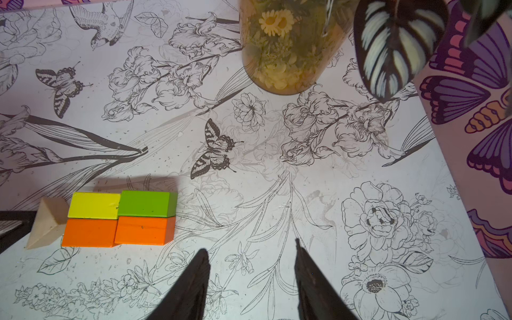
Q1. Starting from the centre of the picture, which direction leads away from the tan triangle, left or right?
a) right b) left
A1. a)

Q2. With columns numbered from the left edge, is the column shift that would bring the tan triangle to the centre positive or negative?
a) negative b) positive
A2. b)

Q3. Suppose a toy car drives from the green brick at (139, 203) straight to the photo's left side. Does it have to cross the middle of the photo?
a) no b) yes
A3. a)

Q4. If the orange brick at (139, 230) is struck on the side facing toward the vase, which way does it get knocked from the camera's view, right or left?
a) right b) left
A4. b)

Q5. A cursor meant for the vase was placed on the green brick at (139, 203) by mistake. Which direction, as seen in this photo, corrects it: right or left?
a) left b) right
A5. b)

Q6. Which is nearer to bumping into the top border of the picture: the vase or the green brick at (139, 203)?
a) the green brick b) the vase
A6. b)

